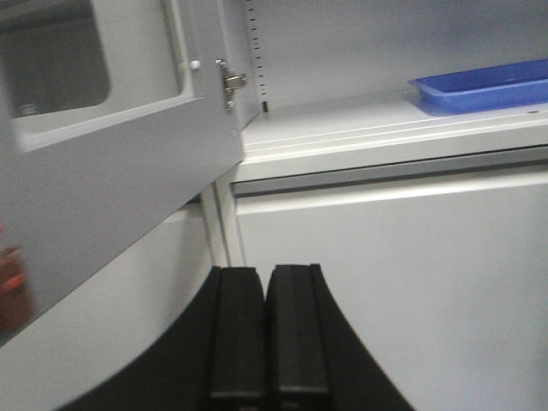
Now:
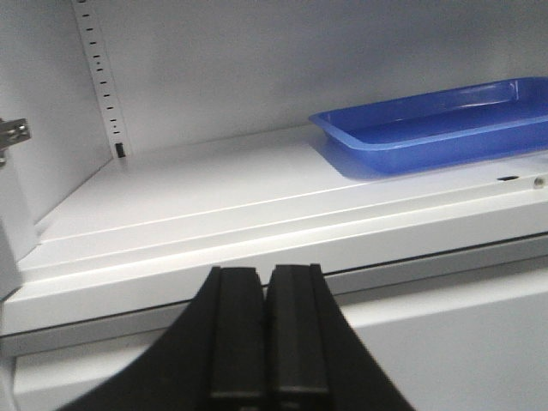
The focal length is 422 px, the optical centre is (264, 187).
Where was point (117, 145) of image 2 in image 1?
[263, 103]
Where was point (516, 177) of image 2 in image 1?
[538, 111]
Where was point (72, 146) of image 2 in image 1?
[243, 98]
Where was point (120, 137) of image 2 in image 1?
[266, 97]
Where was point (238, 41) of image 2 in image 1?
[357, 25]
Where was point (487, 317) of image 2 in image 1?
[511, 195]
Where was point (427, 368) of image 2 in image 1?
[470, 226]
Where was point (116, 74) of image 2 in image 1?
[266, 50]
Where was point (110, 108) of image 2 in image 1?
[260, 75]
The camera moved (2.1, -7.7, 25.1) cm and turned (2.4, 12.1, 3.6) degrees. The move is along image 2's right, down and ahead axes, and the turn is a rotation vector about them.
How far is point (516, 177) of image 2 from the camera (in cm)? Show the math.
Match in image 1: (538, 111)
Lens distortion: small
Without the rotation = (538, 111) rotated by (-2.4, -12.1, -3.6) degrees = (420, 123)
Parallax in x = 420 - 516 = -96 px
Pixels from centre = 420 - 264 = 156 px
Depth = (focal length * move right - pixels from centre * move ahead) / parallax = (422 * 2.1 - 156 * 25.1) / (-96) = (886.2 - 3915.6) / (-96) = -3029.4 / (-96) = 31.6 cm
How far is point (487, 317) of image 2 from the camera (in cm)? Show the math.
Match in image 1: (511, 195)
Lens distortion: small
Without the rotation = (511, 195) rotated by (-2.4, -12.1, -3.6) degrees = (404, 200)
Parallax in y = 200 - 317 = -117 px
Pixels from centre = 200 - 187 = 13 px
Depth = (focal length * move down - pixels from centre * move ahead) / parallax = (422 * (-7.7) - 13 * 25.1) / (-117) = (-3249.4 - 326.3) / (-117) = -3575.7 / (-117) = 30.6 cm
